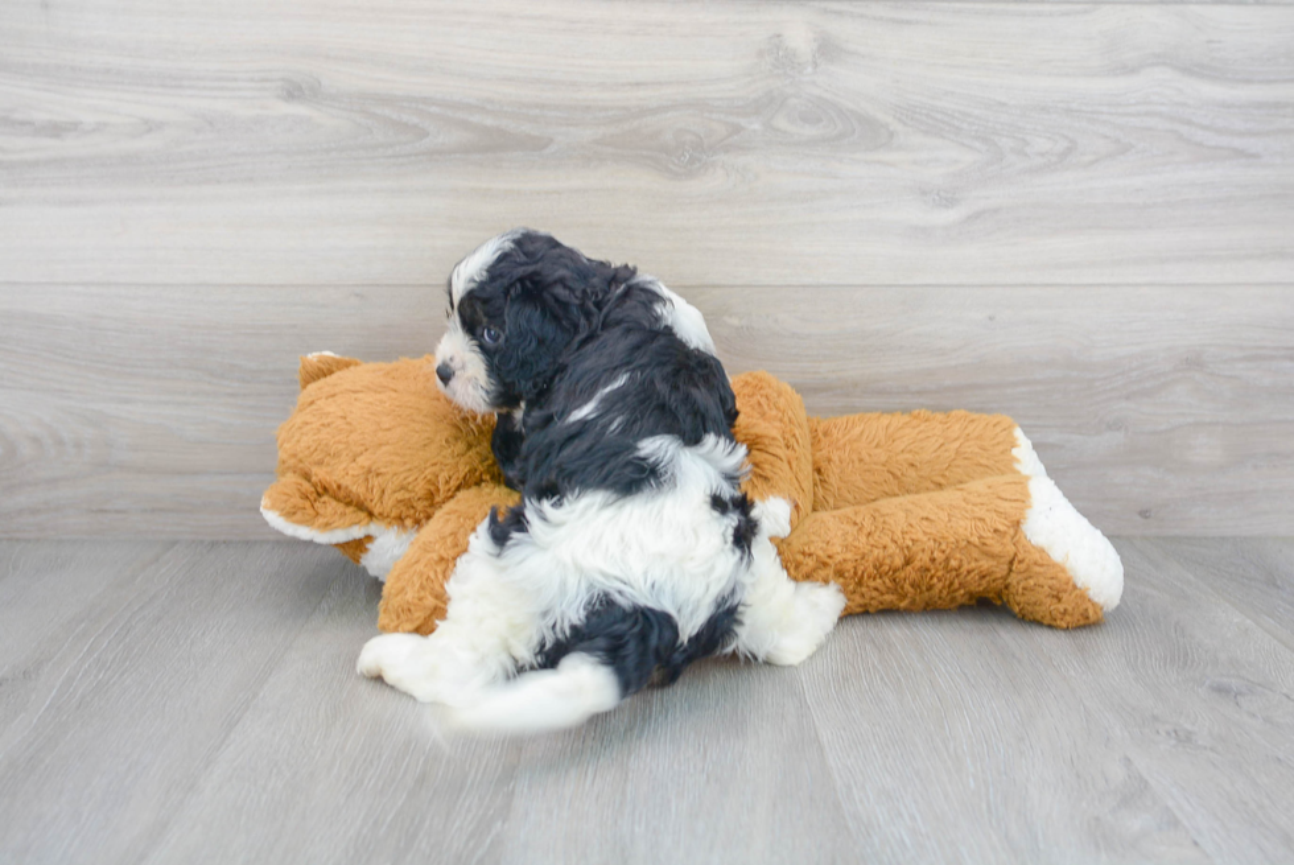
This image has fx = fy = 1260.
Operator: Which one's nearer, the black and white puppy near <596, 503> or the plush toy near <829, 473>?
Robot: the black and white puppy
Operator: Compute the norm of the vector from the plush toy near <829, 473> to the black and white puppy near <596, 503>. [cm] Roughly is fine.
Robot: roughly 22 centimeters
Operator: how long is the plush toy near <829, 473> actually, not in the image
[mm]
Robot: roughly 505 millimeters
